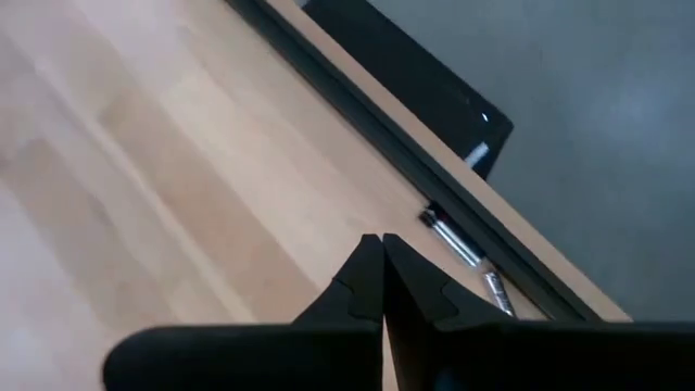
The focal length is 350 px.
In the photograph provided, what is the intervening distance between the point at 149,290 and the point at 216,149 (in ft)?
0.39

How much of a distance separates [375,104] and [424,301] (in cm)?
20.9

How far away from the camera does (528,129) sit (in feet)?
3.65

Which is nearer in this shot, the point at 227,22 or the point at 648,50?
the point at 227,22

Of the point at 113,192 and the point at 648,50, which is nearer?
the point at 113,192

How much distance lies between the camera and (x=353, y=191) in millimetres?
261

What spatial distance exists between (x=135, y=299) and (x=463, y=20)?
4.205 ft

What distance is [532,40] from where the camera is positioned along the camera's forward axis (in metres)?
1.16

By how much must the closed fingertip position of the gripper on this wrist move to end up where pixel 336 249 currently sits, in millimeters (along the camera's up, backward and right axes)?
(-22, -146, -18)

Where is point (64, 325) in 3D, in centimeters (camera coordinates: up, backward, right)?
(-10.2, -27.1, -21.8)

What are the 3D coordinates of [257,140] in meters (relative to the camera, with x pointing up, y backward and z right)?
(0.041, -0.277, -0.069)

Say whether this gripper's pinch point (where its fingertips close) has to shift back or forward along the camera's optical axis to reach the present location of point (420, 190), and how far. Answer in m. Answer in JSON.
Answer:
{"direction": "forward", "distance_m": 0.145}

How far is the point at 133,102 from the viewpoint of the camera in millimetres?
296

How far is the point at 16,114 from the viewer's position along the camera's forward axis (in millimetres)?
308

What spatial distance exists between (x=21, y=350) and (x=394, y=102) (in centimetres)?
34.4

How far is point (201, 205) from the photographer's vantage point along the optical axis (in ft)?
0.90

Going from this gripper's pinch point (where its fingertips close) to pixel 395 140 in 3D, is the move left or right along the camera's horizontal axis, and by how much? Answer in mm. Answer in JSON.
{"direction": "right", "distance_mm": 25}

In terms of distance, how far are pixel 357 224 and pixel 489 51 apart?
1.14 meters

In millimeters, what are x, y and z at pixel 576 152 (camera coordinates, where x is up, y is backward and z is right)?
(125, -1082, 712)

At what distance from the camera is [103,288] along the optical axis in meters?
0.27

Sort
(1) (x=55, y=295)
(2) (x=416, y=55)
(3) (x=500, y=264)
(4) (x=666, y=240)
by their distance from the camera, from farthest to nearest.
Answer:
1. (4) (x=666, y=240)
2. (2) (x=416, y=55)
3. (1) (x=55, y=295)
4. (3) (x=500, y=264)

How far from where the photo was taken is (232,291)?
26.0 centimetres

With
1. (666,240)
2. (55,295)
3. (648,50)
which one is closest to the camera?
(55,295)

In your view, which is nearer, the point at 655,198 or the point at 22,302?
the point at 22,302

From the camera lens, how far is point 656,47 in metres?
1.10

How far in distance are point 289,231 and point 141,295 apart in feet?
0.41

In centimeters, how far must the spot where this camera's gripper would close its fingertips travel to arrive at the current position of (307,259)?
15.5
